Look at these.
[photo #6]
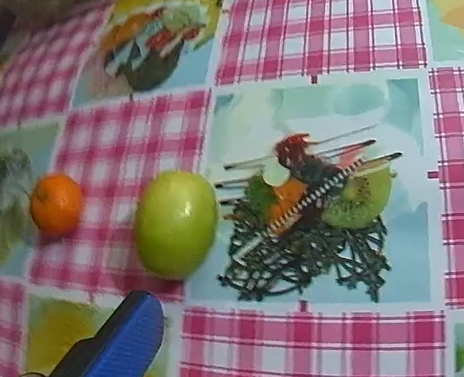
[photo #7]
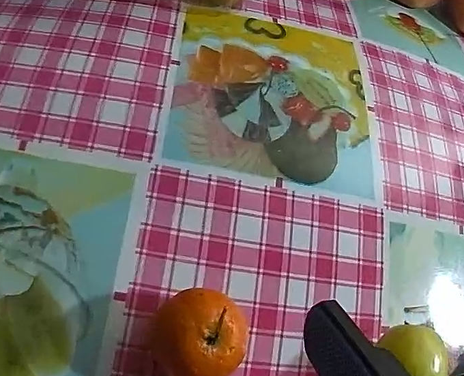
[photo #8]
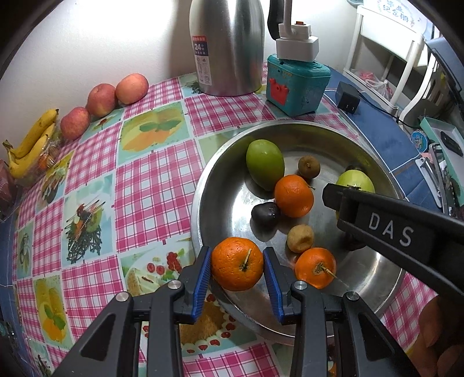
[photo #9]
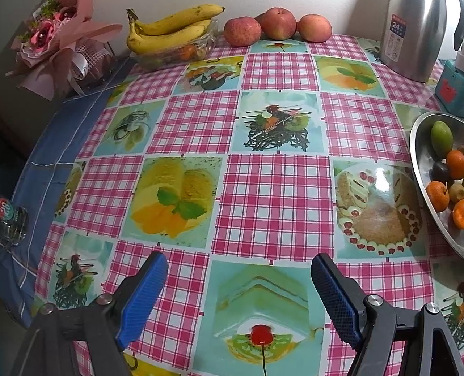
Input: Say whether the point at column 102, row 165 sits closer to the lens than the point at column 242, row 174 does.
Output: No.
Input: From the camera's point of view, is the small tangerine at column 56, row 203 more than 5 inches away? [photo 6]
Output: Yes.
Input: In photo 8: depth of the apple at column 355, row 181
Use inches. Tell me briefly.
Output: Approximately 4.4 inches.
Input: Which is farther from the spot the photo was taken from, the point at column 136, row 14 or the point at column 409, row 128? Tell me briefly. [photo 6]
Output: It would be the point at column 136, row 14.
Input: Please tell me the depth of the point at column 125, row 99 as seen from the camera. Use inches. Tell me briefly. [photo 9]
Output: Depth: 15.1 inches.
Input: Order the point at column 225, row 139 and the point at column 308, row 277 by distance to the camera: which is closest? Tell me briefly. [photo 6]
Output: Should be the point at column 308, row 277.
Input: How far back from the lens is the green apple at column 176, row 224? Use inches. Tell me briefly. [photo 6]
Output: The green apple at column 176, row 224 sits about 7.3 inches away.
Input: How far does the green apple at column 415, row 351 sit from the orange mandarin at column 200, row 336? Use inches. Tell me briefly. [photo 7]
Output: I get 3.5 inches.
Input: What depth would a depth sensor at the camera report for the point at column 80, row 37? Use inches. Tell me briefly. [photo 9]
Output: Depth: 11.6 inches.
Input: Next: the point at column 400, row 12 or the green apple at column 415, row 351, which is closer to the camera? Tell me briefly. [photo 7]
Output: The green apple at column 415, row 351 is closer to the camera.
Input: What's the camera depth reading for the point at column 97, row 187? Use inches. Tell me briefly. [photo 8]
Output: 7.8 inches.
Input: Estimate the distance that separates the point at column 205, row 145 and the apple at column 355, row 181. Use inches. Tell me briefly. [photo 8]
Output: 6.9 inches or so.
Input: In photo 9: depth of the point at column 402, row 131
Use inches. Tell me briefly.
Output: It's 9.5 inches away.
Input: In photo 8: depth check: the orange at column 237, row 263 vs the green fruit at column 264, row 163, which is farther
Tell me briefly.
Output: the green fruit
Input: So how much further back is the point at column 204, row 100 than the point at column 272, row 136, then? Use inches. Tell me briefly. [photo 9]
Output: Estimated 2.3 inches.
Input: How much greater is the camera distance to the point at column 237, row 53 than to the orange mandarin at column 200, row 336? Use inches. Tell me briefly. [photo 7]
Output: The point at column 237, row 53 is farther by 3.7 inches.
